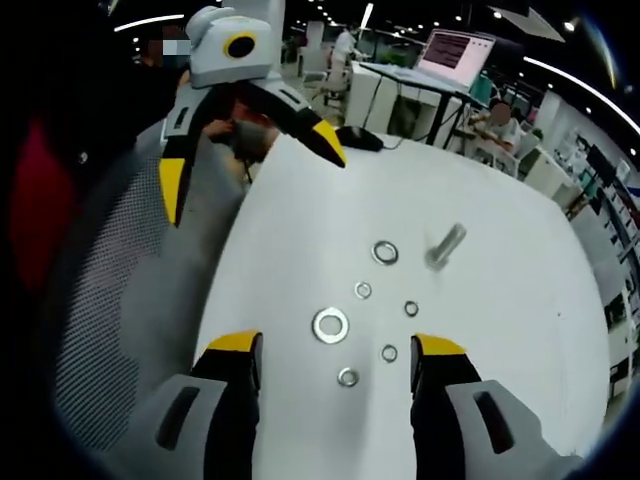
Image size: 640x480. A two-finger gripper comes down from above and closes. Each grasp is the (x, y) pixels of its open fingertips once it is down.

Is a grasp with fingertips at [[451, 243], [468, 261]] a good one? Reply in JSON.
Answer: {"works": false, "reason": "finger_hits_object"}

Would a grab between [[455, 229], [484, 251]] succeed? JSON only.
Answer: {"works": false, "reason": "misses"}

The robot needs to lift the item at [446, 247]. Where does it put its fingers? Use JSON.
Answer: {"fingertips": [[435, 234], [459, 256]]}

